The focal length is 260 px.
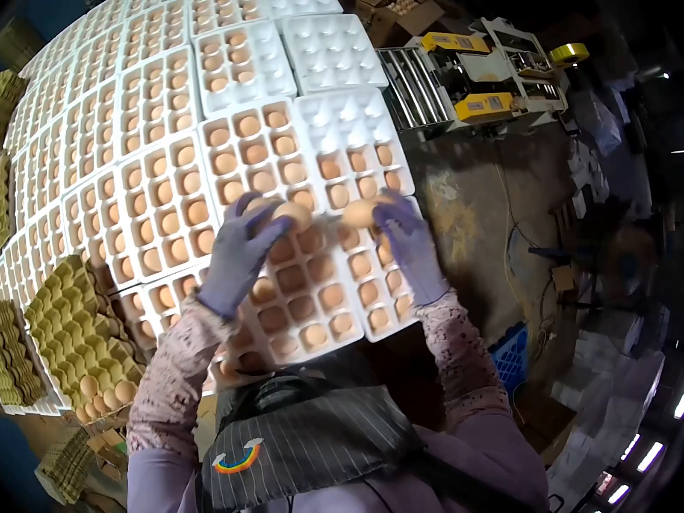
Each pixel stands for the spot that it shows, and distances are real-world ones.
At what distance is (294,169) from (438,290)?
322 mm

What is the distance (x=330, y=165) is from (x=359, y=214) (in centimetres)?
18.0

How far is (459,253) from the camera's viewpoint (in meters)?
1.52

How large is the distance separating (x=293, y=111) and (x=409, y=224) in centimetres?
30.2

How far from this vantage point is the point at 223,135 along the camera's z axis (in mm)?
416

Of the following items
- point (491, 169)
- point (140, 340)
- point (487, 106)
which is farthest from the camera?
point (491, 169)

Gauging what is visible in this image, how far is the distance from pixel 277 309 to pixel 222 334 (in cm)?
19.4

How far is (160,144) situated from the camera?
14.57 inches

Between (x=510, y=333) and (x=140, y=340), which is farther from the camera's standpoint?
(x=510, y=333)

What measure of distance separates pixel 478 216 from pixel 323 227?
147.3 cm

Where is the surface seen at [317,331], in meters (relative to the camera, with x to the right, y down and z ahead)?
(-0.046, 0.143, 0.484)

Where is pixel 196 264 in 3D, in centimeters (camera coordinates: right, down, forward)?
(-24.8, 1.4, 40.0)

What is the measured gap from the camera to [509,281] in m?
1.65

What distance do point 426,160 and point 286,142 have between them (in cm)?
119.4

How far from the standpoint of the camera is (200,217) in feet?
1.37

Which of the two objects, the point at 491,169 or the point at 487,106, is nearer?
the point at 487,106

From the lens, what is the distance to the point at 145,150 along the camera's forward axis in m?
0.36

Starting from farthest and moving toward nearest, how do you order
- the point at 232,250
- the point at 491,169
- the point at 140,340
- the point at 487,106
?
the point at 491,169
the point at 487,106
the point at 140,340
the point at 232,250

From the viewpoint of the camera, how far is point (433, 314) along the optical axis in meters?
0.33

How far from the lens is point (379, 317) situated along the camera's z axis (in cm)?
52.3

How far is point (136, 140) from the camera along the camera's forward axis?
36.6 cm

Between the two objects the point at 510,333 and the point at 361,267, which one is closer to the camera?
the point at 361,267

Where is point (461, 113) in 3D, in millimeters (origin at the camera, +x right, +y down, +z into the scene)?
(432, -503, 764)
